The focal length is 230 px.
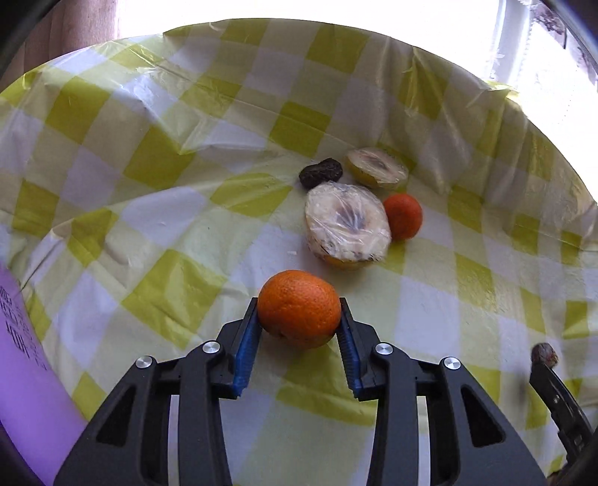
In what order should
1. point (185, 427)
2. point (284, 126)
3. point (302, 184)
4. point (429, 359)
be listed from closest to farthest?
point (185, 427), point (429, 359), point (302, 184), point (284, 126)

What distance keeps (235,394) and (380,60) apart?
290 mm

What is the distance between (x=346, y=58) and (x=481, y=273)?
26.6 centimetres

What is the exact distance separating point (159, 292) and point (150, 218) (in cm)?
6.9

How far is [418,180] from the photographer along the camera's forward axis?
0.808ft

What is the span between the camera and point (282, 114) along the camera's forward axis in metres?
0.23

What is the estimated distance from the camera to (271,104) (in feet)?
0.74

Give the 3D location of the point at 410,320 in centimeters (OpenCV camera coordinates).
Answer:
(7.7, 5.0, 14.2)

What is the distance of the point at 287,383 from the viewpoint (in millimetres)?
109

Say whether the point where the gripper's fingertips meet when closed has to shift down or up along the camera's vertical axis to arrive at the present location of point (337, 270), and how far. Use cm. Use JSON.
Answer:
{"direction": "up", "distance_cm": 1.9}

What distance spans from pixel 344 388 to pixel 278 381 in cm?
3.7

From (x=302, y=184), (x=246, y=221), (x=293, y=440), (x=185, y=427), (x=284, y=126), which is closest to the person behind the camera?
(x=185, y=427)

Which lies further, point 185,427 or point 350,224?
point 350,224

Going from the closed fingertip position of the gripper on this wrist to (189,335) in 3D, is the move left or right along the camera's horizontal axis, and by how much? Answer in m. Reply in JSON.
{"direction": "left", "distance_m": 0.064}

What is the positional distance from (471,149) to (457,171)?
35 millimetres

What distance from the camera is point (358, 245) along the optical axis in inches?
5.53

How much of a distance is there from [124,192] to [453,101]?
0.35 metres

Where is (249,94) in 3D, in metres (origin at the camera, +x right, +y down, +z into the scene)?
(-0.059, -0.180, 0.221)

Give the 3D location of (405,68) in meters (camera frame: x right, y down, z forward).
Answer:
(0.110, -0.189, 0.169)

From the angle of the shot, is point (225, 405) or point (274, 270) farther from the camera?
point (274, 270)

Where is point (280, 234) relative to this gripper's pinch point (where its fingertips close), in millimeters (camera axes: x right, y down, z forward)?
(-15, -45, 45)

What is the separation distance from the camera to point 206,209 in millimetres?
178

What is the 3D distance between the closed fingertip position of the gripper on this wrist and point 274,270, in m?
0.04

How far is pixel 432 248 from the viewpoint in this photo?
0.629 feet

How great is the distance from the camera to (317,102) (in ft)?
0.73

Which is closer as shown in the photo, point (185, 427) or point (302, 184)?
point (185, 427)

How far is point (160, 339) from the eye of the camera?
0.11 metres
